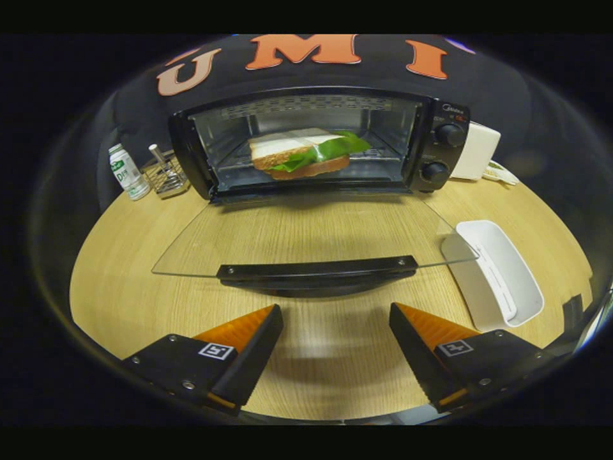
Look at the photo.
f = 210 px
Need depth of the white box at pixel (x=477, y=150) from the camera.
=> 9.9 inches
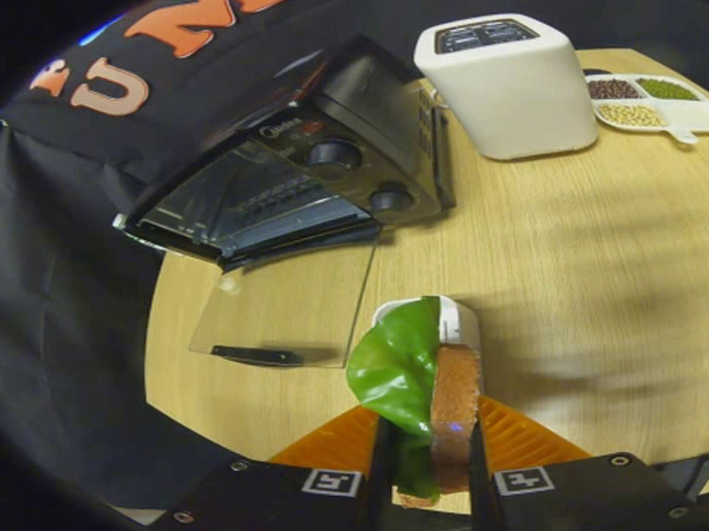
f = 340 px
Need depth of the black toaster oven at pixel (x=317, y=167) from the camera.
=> 9.3 inches
